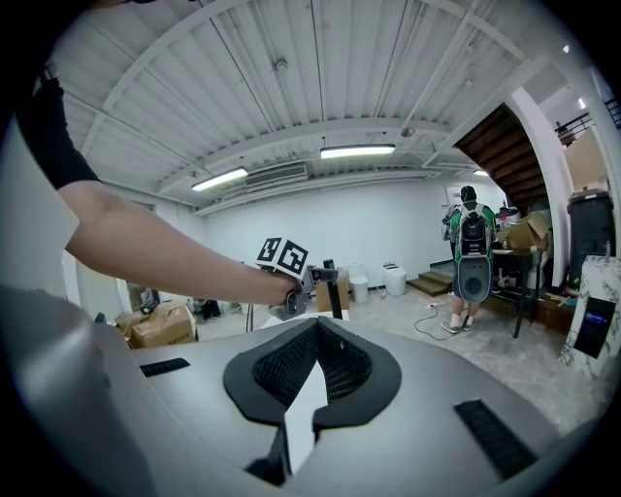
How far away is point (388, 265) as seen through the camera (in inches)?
125.47

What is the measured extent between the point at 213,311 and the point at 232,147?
314.7 cm

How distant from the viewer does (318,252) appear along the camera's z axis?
10.940ft

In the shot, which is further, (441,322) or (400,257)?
(400,257)

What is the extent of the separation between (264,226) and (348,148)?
2.505m

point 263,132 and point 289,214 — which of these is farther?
point 289,214

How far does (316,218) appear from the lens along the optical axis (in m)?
3.320

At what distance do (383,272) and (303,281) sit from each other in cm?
333.0

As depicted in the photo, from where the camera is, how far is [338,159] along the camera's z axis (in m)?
2.772

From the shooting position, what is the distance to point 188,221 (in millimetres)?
2942

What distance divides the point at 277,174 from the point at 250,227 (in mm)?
1533

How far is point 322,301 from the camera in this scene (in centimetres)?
258.7

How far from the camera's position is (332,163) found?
290.1 cm

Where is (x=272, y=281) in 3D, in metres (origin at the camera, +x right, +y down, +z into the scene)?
(-0.083, 0.061, 0.250)

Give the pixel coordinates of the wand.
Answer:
[334, 290]

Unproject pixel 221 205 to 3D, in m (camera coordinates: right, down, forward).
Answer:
(-2.285, -0.999, 3.002)

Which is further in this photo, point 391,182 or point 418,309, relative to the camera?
point 391,182

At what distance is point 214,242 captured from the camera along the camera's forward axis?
350.5 cm
